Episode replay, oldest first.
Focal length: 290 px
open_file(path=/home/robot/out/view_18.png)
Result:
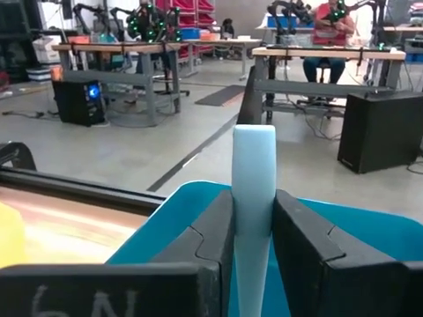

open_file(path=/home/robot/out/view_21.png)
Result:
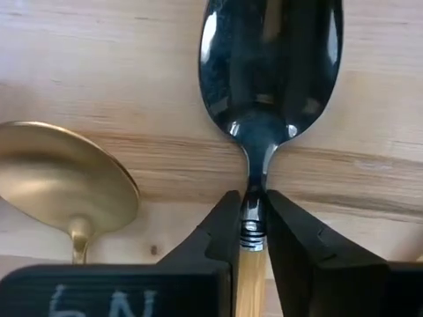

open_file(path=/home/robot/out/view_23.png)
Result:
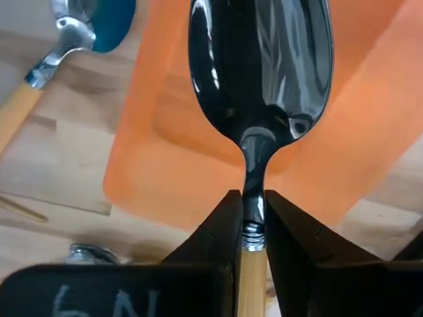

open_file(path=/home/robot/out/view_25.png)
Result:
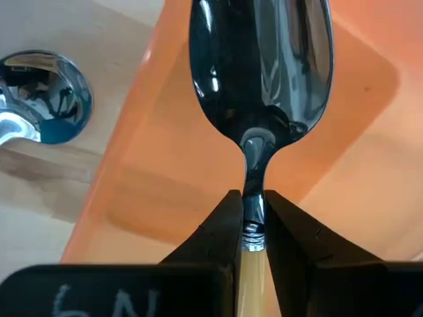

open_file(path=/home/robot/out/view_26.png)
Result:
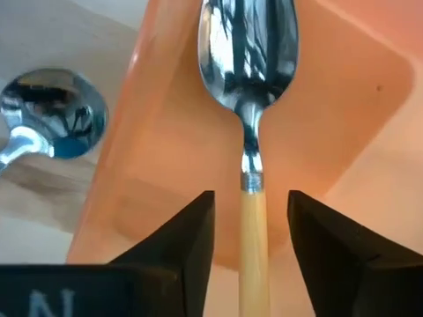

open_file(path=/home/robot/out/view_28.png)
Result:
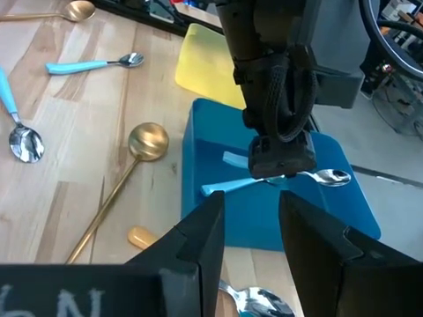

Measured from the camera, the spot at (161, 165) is 0.4 metres away.
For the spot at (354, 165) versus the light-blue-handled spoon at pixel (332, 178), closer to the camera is the light-blue-handled spoon at pixel (332, 178).
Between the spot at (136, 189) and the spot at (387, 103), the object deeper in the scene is the spot at (387, 103).
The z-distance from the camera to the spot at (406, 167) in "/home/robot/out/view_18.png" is 2.1 metres.
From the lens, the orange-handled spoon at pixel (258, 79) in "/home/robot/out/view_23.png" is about 0.1 metres away.
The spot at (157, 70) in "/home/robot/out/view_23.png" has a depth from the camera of 0.2 metres.
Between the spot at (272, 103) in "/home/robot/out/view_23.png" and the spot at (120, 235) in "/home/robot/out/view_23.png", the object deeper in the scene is the spot at (120, 235) in "/home/robot/out/view_23.png".
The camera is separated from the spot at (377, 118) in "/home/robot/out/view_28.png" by 2.9 metres.
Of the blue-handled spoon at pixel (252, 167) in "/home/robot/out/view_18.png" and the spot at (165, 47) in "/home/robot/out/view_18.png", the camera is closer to the blue-handled spoon at pixel (252, 167) in "/home/robot/out/view_18.png".
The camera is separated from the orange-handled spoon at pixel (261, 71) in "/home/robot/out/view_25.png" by 0.1 metres.
